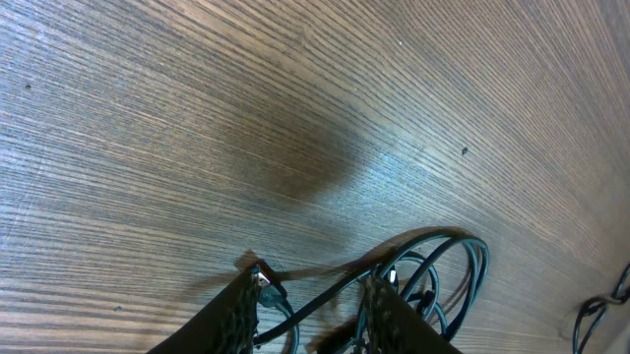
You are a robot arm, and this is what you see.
Let me know the depth of the spot at (x=418, y=164).
0.202m

Is the spot at (x=463, y=185) less than 0.54m away from where the picture was taken? Write 1 for yes and 0 for no.
1

Tell me the distance from the camera to the spot at (x=33, y=252).
0.126m

What's the spatial distance between the spot at (x=381, y=321) and the spot at (x=84, y=156)?
0.121m

What is the distance between the camera and the spot at (x=114, y=62)?
0.113m

